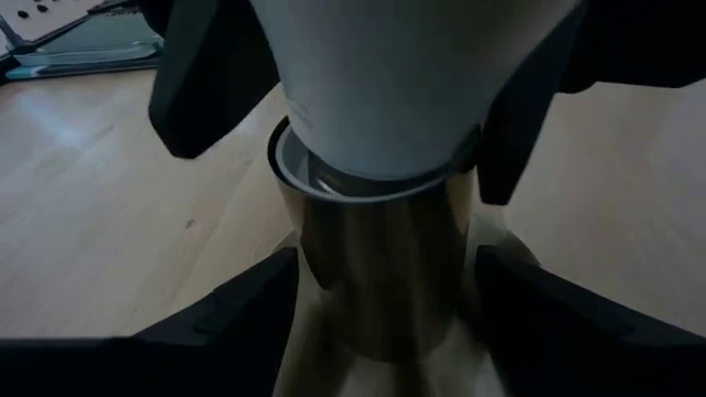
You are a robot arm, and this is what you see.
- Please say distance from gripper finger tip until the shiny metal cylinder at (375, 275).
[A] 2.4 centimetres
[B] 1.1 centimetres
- [A] 2.4 centimetres
